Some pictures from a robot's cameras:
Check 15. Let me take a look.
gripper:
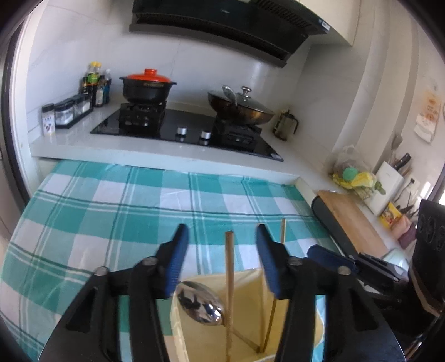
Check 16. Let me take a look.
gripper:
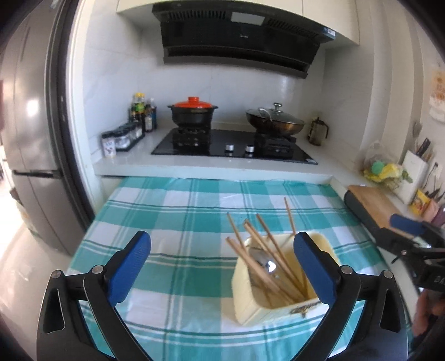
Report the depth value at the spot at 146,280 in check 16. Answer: ~29 cm
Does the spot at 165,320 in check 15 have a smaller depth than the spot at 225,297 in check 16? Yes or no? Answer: yes
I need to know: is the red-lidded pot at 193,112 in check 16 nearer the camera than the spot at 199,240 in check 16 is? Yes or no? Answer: no
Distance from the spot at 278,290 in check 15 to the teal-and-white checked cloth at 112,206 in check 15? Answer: ~38 cm
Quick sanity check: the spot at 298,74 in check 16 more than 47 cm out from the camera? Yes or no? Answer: yes
